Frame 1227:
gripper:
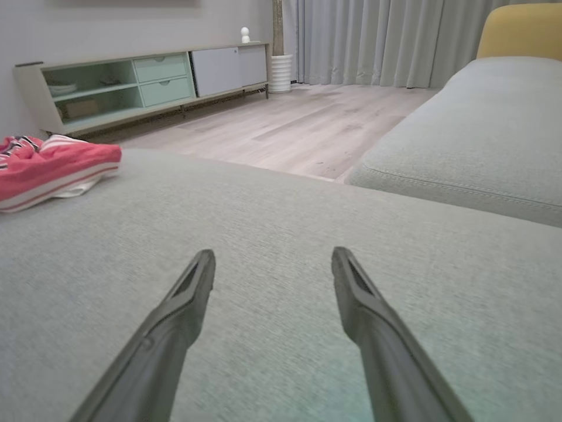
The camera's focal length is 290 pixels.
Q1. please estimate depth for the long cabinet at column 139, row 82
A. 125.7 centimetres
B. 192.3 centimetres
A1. B. 192.3 centimetres

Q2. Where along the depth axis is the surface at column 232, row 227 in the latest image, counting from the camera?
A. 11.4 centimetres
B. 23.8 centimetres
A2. B. 23.8 centimetres

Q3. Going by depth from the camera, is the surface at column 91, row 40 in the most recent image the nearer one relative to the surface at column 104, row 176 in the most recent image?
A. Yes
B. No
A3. B. No

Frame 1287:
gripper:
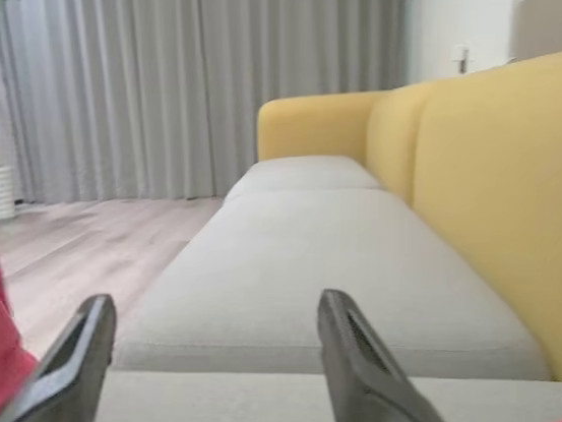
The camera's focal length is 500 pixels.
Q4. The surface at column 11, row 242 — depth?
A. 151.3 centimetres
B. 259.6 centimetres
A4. B. 259.6 centimetres

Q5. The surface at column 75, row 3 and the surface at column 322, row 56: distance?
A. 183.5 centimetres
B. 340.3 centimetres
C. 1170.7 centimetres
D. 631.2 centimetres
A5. A. 183.5 centimetres

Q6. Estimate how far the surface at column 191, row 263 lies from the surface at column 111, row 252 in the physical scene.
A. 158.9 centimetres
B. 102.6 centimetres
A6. A. 158.9 centimetres

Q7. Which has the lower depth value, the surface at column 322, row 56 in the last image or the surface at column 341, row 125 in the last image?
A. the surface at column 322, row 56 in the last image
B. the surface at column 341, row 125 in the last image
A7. B. the surface at column 341, row 125 in the last image

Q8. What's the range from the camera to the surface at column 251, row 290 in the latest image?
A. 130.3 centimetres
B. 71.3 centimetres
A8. B. 71.3 centimetres

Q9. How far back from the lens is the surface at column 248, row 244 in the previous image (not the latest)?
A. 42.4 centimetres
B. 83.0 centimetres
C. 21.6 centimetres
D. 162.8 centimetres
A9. C. 21.6 centimetres

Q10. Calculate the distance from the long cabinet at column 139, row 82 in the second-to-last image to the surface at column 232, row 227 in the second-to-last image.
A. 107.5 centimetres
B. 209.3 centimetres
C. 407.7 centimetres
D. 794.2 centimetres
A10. B. 209.3 centimetres

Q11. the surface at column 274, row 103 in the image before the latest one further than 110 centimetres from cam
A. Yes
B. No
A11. A. Yes

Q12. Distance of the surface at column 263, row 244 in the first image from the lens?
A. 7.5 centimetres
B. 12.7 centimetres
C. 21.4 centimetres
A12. C. 21.4 centimetres

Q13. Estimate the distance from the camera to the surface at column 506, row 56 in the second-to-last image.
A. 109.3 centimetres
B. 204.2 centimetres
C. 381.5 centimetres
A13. B. 204.2 centimetres

